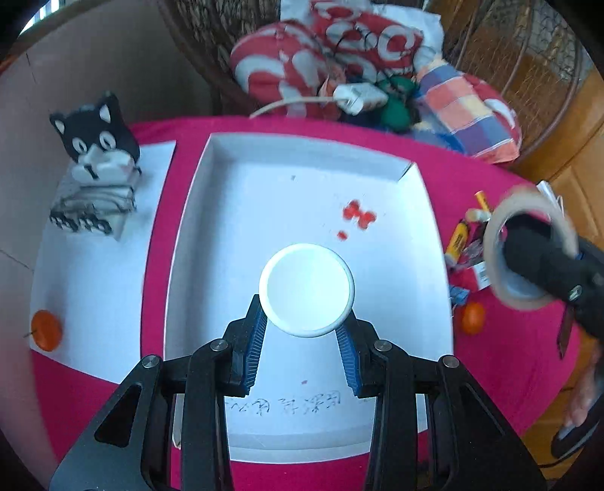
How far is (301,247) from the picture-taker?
85mm

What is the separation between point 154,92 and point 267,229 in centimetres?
49.2

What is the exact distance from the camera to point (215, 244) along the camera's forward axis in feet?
0.70

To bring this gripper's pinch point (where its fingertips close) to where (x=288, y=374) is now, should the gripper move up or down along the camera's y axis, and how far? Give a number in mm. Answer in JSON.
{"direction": "down", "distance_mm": 75}

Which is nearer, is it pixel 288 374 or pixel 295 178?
pixel 288 374

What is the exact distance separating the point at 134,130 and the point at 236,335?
1.141 feet

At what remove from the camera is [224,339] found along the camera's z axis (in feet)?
0.26

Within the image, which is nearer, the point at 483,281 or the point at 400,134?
the point at 483,281

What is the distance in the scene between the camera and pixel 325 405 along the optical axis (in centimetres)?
17.3

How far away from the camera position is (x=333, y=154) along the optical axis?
252 millimetres

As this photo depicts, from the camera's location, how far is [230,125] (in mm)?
277

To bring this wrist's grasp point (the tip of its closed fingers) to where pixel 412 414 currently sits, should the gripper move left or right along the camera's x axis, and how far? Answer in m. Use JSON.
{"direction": "right", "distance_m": 0.031}

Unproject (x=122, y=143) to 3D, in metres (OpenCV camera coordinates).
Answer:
(-0.189, -0.111, 0.177)

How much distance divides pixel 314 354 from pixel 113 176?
284mm

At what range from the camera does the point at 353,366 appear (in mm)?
74

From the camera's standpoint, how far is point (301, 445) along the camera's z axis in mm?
152

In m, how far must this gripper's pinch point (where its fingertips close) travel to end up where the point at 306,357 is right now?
0.09

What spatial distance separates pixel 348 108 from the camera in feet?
1.04

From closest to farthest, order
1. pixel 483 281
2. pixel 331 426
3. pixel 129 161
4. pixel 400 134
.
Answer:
1. pixel 331 426
2. pixel 129 161
3. pixel 483 281
4. pixel 400 134

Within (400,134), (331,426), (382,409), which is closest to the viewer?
(382,409)

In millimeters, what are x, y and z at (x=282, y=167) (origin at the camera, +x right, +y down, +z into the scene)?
(-19, -93, 262)

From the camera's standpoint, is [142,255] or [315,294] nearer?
[315,294]

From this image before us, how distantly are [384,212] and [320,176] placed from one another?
88 mm

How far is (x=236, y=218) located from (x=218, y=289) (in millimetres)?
74

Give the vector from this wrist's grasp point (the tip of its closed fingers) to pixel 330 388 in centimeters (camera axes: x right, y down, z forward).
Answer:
(2.8, 9.3, 5.0)

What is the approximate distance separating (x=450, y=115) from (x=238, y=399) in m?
0.67

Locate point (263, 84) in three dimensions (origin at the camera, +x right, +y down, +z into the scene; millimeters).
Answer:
(-51, -233, 272)
